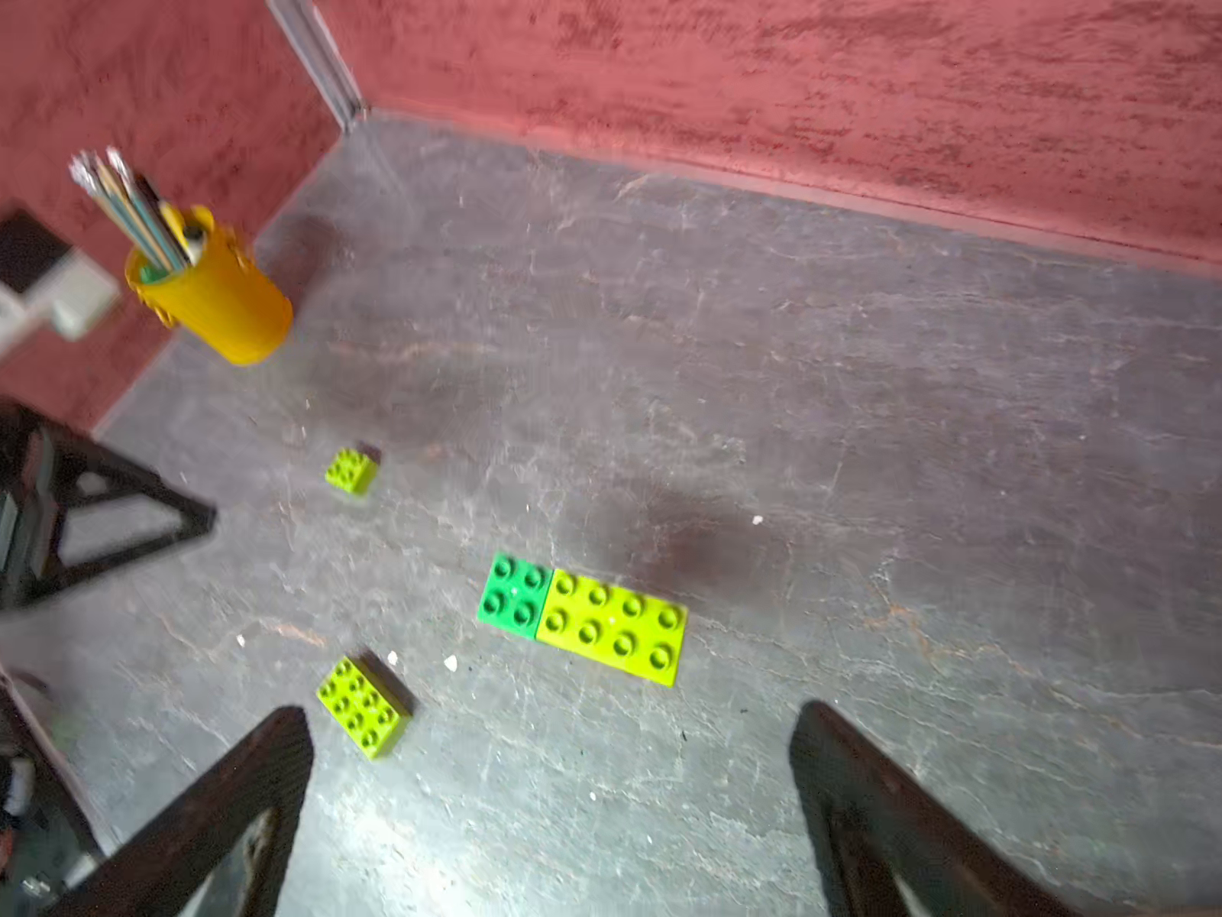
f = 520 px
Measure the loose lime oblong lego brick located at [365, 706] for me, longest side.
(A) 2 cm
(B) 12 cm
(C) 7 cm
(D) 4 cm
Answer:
(C)
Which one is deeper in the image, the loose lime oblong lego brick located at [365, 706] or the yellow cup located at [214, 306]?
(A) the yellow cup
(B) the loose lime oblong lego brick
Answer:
(A)
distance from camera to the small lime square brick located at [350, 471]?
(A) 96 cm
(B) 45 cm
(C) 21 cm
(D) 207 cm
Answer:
(B)
